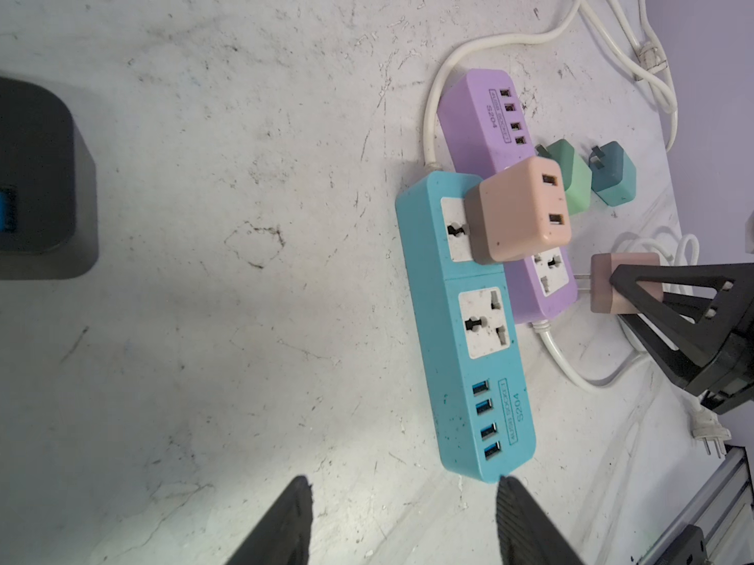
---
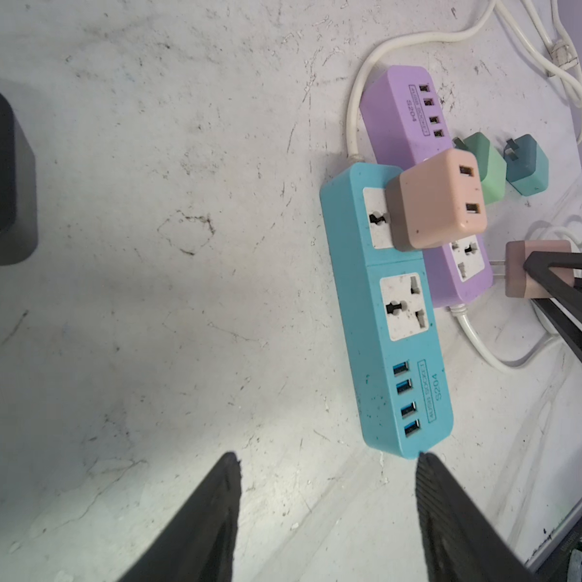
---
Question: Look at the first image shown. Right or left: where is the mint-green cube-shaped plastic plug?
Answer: Right.

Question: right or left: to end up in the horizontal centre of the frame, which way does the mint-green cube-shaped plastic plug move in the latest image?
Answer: Left.

